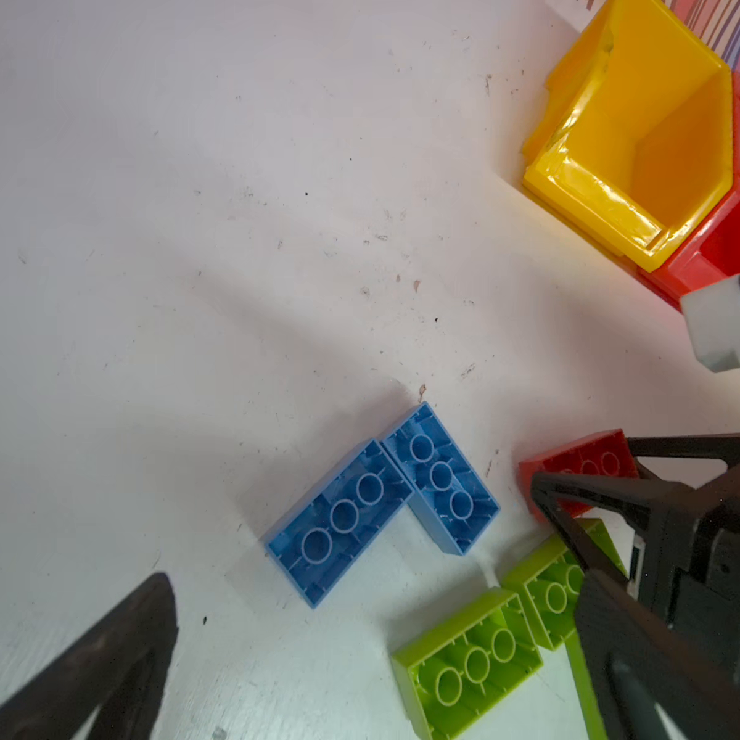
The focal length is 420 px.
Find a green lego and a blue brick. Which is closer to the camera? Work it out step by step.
Green lego: pixel (473, 658), depth ≈ 19.0 cm
Blue brick: pixel (452, 504), depth ≈ 21.1 cm
Depths: 19.0 < 21.1
Closer: green lego
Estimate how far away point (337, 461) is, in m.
0.208
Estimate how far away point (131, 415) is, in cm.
18.1
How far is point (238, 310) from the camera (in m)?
0.212
